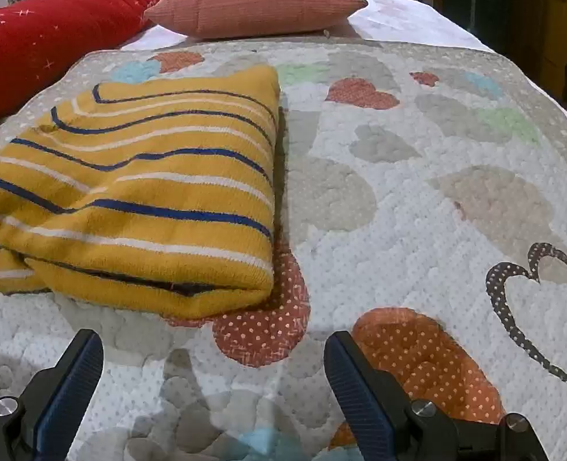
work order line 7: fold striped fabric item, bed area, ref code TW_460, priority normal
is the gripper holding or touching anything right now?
nothing, the jaws look empty
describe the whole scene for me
a folded piece of striped cloth lies on a bed-like surface covered by a pale quilt with colourful round patches and dotted outlines. reddish cushions or pillows sit along the far edge. two dark gripper fingers poke in at the bottom of the view.
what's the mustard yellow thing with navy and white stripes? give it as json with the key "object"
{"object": "folded striped fabric, possibly a garment"}
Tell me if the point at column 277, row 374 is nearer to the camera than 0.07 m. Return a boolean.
False
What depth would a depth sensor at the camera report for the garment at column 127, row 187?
0.180 m.
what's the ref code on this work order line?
TW_460
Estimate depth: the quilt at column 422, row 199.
0.257 m.
